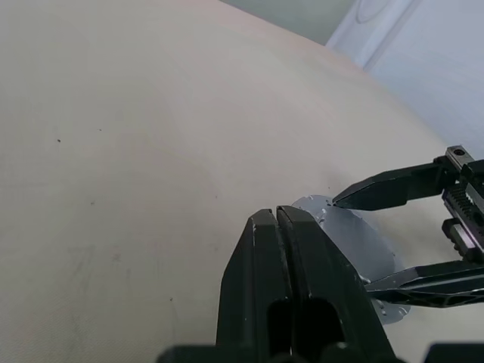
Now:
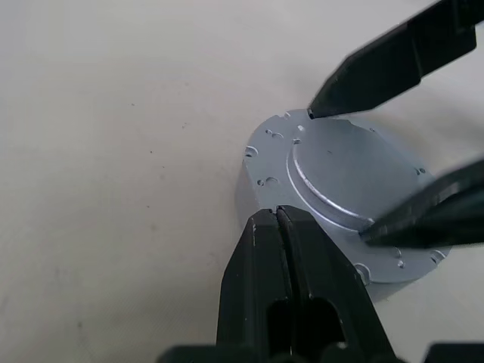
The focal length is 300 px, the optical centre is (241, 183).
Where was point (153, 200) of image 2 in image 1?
[218, 229]
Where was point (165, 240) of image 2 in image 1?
[224, 259]
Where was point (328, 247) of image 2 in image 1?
on the gripper
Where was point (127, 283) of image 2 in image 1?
[200, 280]
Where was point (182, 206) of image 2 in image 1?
[236, 238]
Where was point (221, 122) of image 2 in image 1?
[264, 187]
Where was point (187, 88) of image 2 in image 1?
[243, 156]
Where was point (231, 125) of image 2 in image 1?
[270, 191]
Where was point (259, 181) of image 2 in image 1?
hidden
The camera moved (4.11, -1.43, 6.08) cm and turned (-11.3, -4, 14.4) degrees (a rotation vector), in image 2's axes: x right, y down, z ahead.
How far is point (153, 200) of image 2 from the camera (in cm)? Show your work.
Same point in image 1: (218, 229)
Lens distortion: small
Without the rotation = (218, 229) rotated by (11.3, 4, -14.4) degrees = (244, 172)
Disparity in x = 244 - 153 = 91 px
Pixels from centre = 244 - 241 = 3 px
Depth = (focal length · move right - pixels from centre · move ahead) / disparity = (300 · 4.11 - 3 · 6.08) / 91 = (1233 - 18.24) / 91 = 1214.76 / 91 = 13.3 cm
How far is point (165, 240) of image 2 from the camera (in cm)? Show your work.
Same point in image 1: (224, 259)
Lens distortion: small
Without the rotation = (224, 259) rotated by (11.3, 4, -14.4) degrees = (257, 198)
Disparity in x = 257 - 165 = 92 px
Pixels from centre = 257 - 241 = 16 px
Depth = (focal length · move right - pixels from centre · move ahead) / disparity = (300 · 4.11 - 16 · 6.08) / 92 = (1233 - 97.28) / 92 = 1135.72 / 92 = 12.3 cm
